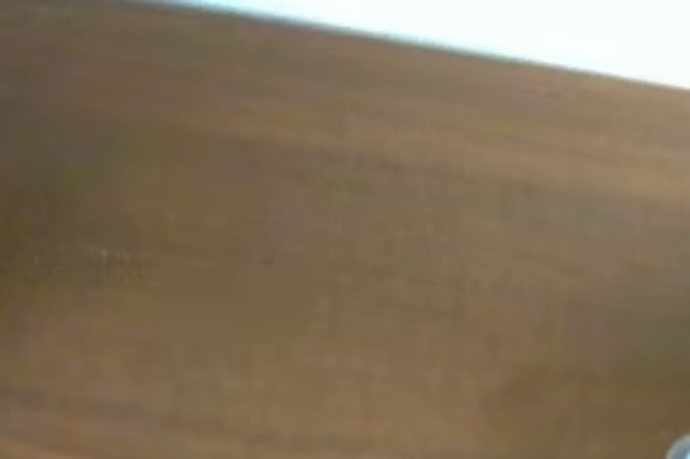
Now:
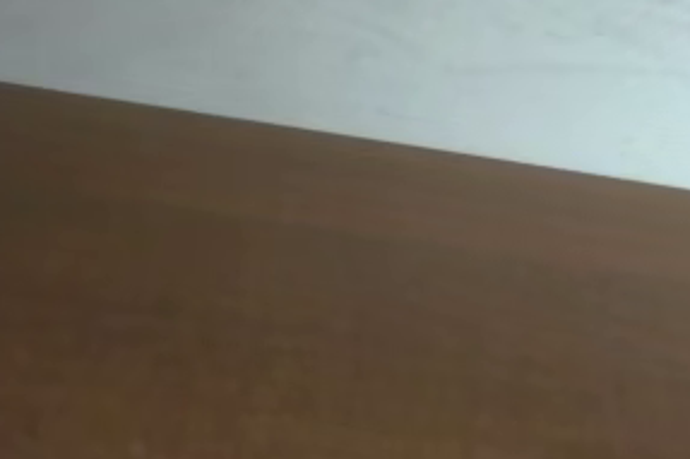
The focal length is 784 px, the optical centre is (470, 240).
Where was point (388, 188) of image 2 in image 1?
[404, 101]
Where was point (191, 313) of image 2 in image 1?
[248, 252]
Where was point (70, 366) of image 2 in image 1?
[167, 306]
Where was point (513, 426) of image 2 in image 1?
[486, 352]
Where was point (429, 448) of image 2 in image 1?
[423, 372]
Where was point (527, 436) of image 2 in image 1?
[495, 361]
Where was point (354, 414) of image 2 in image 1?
[370, 344]
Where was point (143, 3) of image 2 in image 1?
out of view
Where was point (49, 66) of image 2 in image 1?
out of view
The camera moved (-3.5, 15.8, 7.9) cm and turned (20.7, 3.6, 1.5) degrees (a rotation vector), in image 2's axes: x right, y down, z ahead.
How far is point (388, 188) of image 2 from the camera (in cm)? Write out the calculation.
In image 1: (404, 101)
Lens distortion: small
Corrected for the turn = (404, 101) rotated by (-20.7, -3.6, -1.5) degrees = (353, 390)
Shift in y = 390 - 188 = 202 px
Pixels from centre = 390 - 240 = 150 px
Depth = (focal length * move down - pixels from centre * move ahead) / shift = (784 * 15.8 - 150 * 7.9) / 202 = (12387.2 - 1185) / 202 = 11202.2 / 202 = 55.5 cm
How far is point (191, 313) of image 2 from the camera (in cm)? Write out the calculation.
In image 1: (248, 252)
Lens distortion: small
Corrected for the turn = (248, 252) rotated by (-20.7, -3.6, -1.5) degrees = (178, 561)
Shift in y = 561 - 313 = 248 px
Pixels from centre = 561 - 240 = 321 px
Depth = (focal length * move down - pixels from centre * move ahead) / shift = (784 * 15.8 - 321 * 7.9) / 248 = (12387.2 - 2535.9) / 248 = 9851.3 / 248 = 39.7 cm
